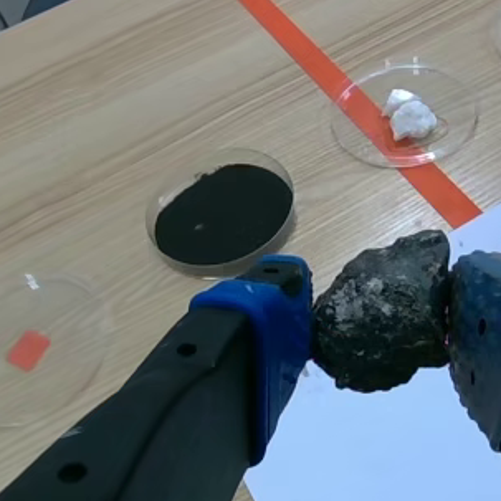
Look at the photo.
Question: Can I get the width of the rough dark grey mineral at (379,328)? No need to be exact.
Answer: 3 cm

Question: What's the camera depth reading for the rough dark grey mineral at (379,328)? No need to be exact.
Answer: 13 cm

